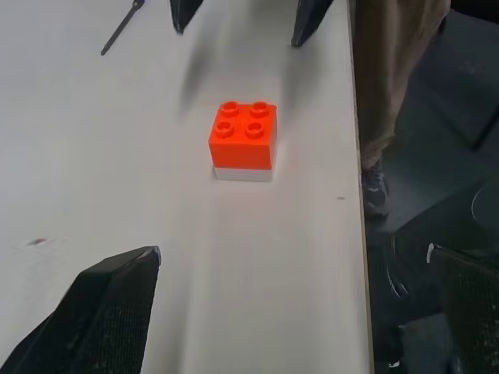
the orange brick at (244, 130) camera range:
20 cm
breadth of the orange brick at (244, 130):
3 cm
